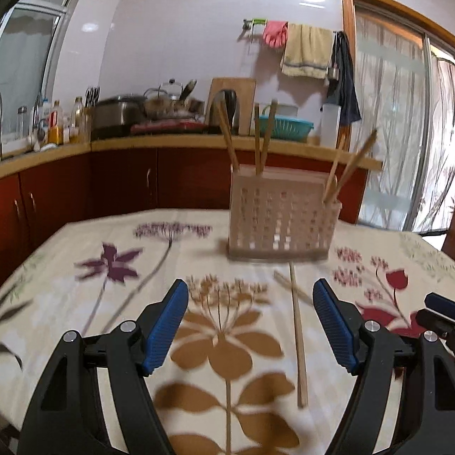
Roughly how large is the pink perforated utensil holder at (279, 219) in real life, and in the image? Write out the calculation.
Physical size: about 15.3 cm
Edges: (282, 260), (287, 168)
Size in the image = sqrt((287 - 282)^2 + (260 - 168)^2) = 92 px
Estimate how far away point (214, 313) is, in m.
0.242
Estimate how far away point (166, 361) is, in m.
0.169
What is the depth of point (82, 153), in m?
0.642
